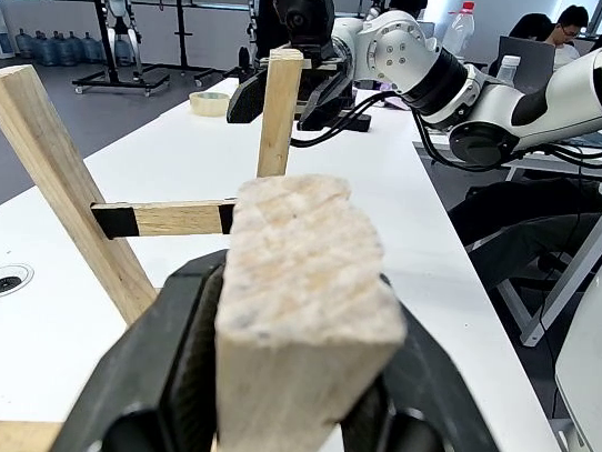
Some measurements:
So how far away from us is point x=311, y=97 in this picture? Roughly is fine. 29 centimeters
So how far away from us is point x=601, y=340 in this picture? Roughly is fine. 26 centimeters
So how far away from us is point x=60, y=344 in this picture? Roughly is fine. 30 centimeters
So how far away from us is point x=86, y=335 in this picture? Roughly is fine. 32 centimeters
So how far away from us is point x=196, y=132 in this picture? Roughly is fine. 86 centimeters
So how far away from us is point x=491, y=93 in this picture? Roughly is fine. 38 centimeters
